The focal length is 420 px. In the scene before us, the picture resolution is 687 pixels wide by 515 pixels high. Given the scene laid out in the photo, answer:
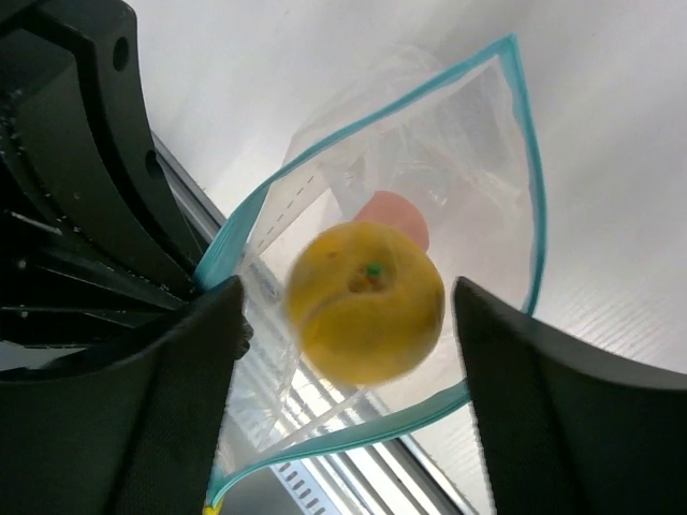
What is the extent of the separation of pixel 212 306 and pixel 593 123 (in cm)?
30.5

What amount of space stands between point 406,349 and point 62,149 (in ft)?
0.373

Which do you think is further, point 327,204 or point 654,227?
point 327,204

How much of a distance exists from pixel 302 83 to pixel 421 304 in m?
0.315

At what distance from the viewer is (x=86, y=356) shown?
0.083m

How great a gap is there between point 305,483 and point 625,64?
460mm

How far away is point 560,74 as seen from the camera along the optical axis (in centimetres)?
30.8

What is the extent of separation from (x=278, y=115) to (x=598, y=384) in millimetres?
395

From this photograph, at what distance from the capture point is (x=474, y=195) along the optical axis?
0.339 meters

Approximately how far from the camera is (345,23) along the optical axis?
374 mm

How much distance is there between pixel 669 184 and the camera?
28.7cm

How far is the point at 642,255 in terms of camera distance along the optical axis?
297mm

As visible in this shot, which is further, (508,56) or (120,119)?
(508,56)

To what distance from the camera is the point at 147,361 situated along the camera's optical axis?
0.089 metres

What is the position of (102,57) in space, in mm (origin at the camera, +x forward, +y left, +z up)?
(91, 54, 45)

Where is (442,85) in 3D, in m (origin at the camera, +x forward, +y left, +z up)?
(0.339, -0.077, 0.142)

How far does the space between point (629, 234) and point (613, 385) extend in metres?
0.289

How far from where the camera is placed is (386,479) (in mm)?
393

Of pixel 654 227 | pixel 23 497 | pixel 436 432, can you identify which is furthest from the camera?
pixel 436 432

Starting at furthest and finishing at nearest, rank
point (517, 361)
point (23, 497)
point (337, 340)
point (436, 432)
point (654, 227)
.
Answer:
1. point (436, 432)
2. point (654, 227)
3. point (337, 340)
4. point (517, 361)
5. point (23, 497)

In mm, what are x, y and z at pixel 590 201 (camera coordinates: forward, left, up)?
(308, -180, 44)

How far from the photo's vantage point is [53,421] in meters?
0.064

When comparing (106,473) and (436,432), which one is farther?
(436,432)
